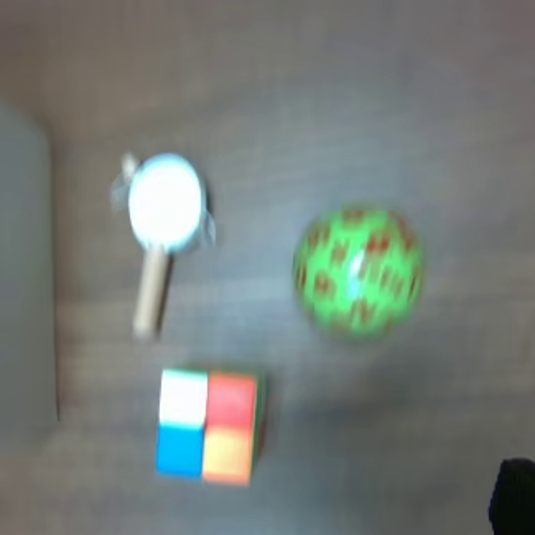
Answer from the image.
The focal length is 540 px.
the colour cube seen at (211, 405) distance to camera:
270 mm
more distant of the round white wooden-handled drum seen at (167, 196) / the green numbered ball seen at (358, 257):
the round white wooden-handled drum
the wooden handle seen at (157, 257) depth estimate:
315 mm
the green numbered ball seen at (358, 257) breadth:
61 mm
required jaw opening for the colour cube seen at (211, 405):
51 mm
